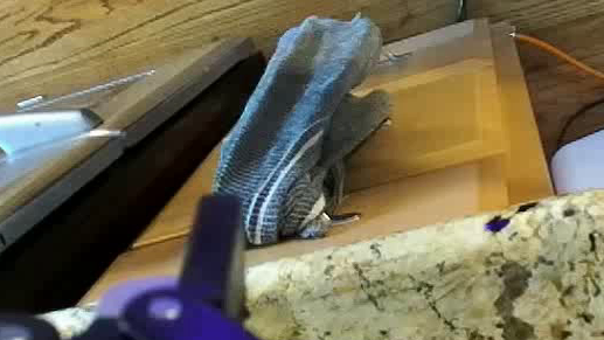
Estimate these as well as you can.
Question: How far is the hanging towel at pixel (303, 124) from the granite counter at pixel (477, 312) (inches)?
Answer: 10.7

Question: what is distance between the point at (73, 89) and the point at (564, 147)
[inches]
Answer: 34.1

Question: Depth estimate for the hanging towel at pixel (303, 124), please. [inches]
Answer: 27.6

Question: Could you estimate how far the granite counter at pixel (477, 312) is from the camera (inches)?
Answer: 18.8

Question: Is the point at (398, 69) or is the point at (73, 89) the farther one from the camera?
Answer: point at (73, 89)

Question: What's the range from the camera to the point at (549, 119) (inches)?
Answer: 56.7

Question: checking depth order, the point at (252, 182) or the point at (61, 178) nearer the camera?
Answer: point at (252, 182)

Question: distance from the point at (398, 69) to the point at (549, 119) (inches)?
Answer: 16.7

